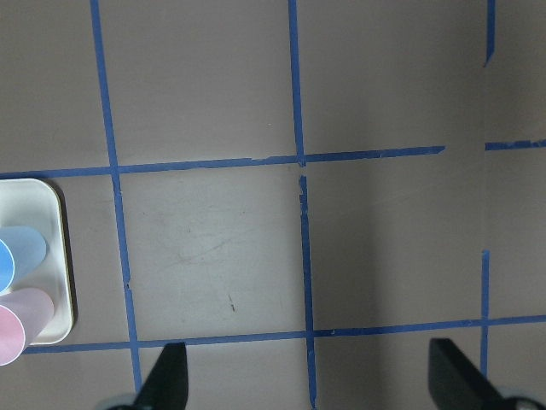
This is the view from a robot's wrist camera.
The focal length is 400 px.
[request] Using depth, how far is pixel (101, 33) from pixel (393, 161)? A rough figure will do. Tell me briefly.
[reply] About 40 centimeters.
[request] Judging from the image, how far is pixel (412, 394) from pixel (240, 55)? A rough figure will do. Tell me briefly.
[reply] roughly 51 centimeters
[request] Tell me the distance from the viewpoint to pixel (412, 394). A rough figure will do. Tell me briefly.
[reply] I'd say 56 centimeters.
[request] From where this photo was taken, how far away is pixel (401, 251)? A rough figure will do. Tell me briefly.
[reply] That's 53 centimeters.
